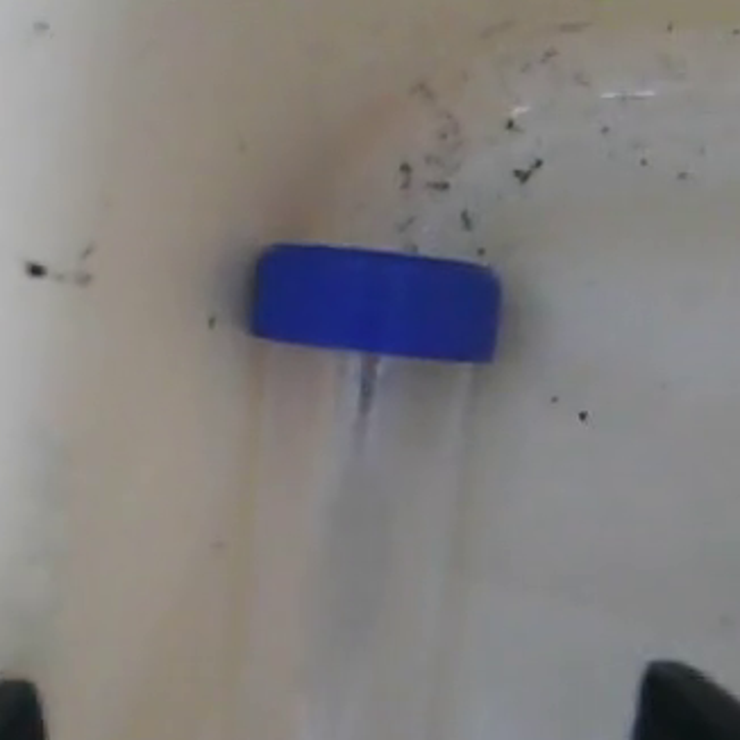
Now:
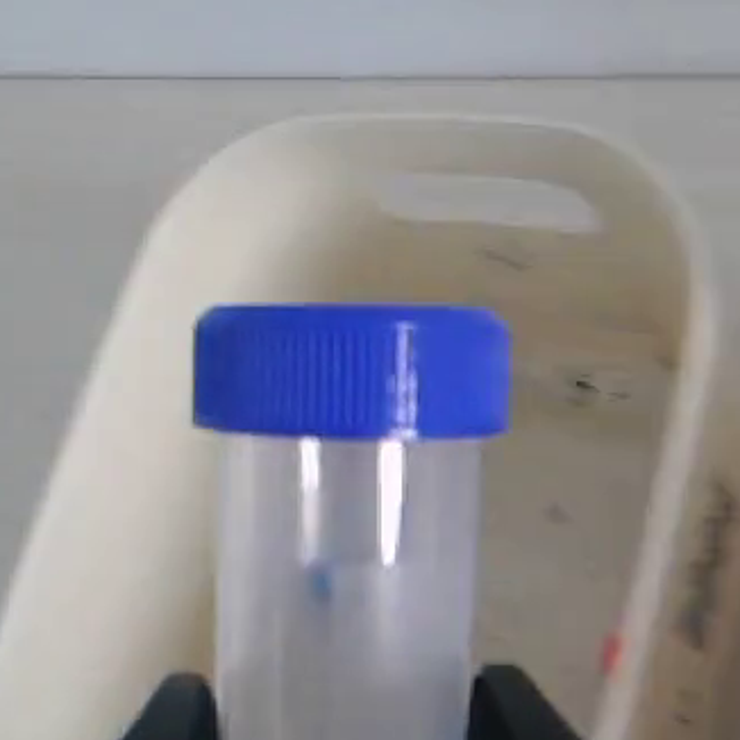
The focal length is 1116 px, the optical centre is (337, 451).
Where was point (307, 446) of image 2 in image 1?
moved
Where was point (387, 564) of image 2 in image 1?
moved
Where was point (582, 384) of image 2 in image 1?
out of view
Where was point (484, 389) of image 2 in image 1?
moved
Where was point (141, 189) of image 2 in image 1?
out of view
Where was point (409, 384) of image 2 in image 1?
moved
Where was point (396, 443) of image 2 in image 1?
moved
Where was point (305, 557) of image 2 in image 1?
moved
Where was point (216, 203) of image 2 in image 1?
out of view
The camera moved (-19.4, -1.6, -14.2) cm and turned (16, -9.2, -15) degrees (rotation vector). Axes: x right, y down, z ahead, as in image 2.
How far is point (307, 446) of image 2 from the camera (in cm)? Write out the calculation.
In image 1: it moved, so can't triangulate
Estimated depth ≈ 9.9 cm
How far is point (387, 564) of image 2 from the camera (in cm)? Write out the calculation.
In image 1: it moved, so can't triangulate
Estimated depth ≈ 10.0 cm
